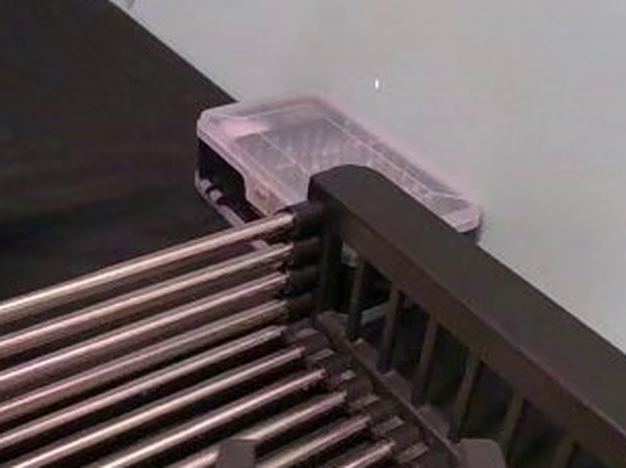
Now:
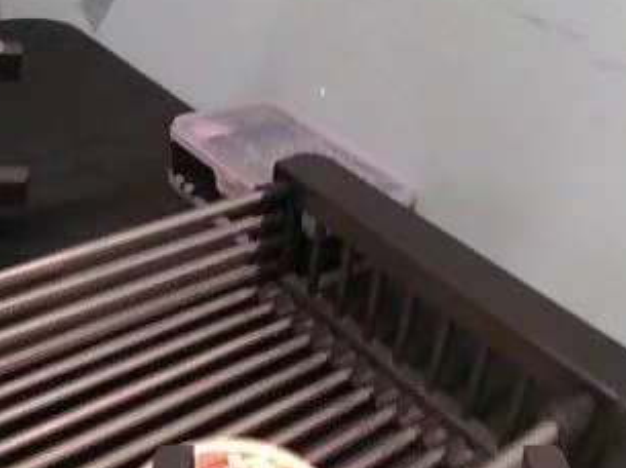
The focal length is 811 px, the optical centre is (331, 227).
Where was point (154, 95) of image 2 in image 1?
[189, 81]
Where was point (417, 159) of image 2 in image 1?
[485, 171]
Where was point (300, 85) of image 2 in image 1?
[349, 75]
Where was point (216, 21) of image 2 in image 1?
out of view
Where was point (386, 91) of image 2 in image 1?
[450, 87]
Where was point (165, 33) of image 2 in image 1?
[201, 11]
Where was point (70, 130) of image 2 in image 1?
[90, 120]
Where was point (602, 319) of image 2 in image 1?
out of view
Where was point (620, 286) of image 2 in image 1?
out of view
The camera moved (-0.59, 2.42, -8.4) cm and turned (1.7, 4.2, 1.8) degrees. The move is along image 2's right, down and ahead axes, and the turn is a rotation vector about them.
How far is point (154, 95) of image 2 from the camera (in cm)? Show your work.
In image 1: (189, 81)
Lens distortion: small
Without the rotation = (189, 81) rotated by (-1.7, -4.2, -1.8) degrees = (123, 109)
Shift in x = 123 − 154 = -31 px
Pixels from centre = 123 − 331 = -208 px
Depth = (focal length × move right − pixels from centre × move ahead) / shift = (811 × (-0.59) − (-208) × (-8.4)) / (-31) = (-478.49 − 1747.2) / (-31) = -2225.69 / (-31) = 71.8 cm
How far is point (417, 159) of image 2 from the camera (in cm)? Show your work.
In image 1: (485, 171)
Lens distortion: small
Without the rotation = (485, 171) rotated by (-1.7, -4.2, -1.8) degrees = (423, 192)
Shift in y = 192 − 159 = 33 px
Pixels from centre = 192 − 227 = -35 px
Depth = (focal length × move down − pixels from centre × move ahead) / shift = (811 × 2.42 − (-35) × (-8.4)) / 33 = (1962.62 − 294) / 33 = 1668.62 / 33 = 50.6 cm
